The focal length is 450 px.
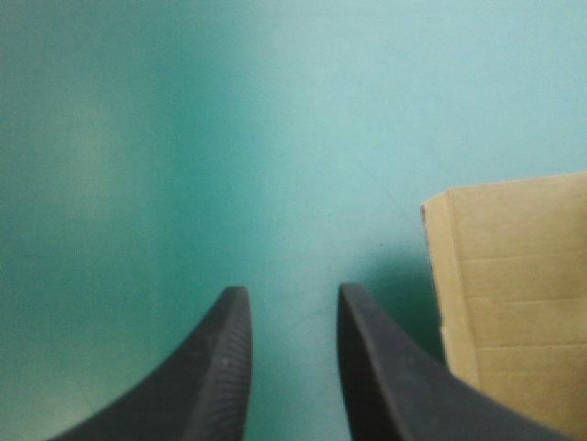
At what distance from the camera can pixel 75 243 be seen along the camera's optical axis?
39.0 centimetres

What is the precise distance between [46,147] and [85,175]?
4.8 centimetres

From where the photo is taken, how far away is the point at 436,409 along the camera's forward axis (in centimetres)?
6.5

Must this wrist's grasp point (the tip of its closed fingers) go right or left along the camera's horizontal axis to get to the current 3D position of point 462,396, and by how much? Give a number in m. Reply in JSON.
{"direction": "right", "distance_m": 0.024}

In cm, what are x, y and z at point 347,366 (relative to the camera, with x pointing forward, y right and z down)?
(10.6, 1.3, 3.9)

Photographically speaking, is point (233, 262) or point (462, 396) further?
point (233, 262)

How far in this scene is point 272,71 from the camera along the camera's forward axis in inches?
17.93

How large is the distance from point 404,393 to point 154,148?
38.8cm

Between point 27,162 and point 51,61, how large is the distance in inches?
4.34

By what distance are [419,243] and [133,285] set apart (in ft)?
0.806

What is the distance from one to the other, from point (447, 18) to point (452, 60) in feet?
0.171

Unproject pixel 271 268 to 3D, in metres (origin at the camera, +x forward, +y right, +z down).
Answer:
(0.385, -0.016, 0.060)

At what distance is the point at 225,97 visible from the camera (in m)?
0.443

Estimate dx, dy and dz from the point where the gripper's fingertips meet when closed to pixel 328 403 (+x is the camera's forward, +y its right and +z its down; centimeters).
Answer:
(22.9, 2.8, 12.6)

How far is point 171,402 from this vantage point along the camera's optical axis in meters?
0.068

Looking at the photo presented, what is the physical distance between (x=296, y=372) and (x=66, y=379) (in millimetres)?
177

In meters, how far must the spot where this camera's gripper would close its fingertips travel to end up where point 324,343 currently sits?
0.260

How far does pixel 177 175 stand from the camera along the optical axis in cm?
41.3

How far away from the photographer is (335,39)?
47.0 centimetres

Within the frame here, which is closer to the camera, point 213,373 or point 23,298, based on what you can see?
point 213,373

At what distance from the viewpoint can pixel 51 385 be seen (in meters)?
0.351

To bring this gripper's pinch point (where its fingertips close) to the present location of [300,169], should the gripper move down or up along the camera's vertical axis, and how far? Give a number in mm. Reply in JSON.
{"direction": "up", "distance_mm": 58}

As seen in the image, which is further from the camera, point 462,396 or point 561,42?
point 561,42

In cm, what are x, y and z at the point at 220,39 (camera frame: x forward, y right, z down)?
(46.8, -7.1, -16.4)

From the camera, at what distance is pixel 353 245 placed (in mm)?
394
